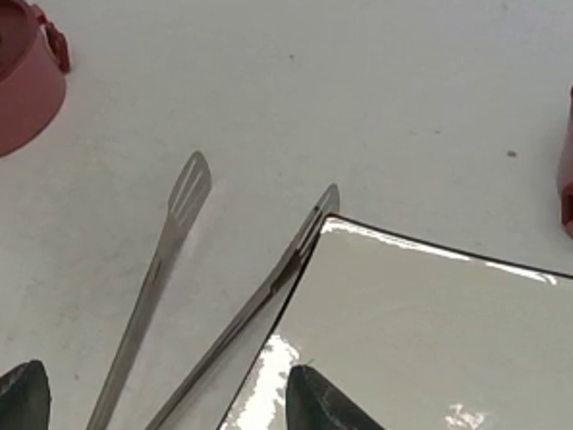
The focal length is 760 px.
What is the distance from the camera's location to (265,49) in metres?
0.68

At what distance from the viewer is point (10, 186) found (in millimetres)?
619

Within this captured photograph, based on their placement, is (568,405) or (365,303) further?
(365,303)

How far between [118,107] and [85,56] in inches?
3.48

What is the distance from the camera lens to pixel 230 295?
512mm

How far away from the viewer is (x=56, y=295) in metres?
0.54

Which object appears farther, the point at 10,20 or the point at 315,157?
the point at 10,20

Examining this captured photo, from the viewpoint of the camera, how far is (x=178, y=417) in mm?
458

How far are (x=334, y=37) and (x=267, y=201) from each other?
0.18 meters

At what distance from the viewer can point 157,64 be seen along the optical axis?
2.259 ft

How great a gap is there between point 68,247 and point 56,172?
86mm

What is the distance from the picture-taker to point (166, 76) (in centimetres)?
67.4

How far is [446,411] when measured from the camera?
426 mm

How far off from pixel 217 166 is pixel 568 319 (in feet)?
0.91

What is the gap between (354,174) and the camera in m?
0.56

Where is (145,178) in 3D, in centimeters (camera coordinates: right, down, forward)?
(-11.2, -2.9, 59.7)

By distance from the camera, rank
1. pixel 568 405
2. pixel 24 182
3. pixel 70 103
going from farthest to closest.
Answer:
1. pixel 70 103
2. pixel 24 182
3. pixel 568 405

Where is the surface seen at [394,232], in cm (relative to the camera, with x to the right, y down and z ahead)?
(6.8, 1.2, 50.0)

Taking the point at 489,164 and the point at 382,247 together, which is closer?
the point at 382,247

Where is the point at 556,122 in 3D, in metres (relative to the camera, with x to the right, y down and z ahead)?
(0.188, -0.063, 0.565)

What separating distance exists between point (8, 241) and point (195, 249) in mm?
158

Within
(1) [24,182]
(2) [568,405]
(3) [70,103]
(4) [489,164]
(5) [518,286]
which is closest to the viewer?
(2) [568,405]

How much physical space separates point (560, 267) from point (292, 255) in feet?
0.56
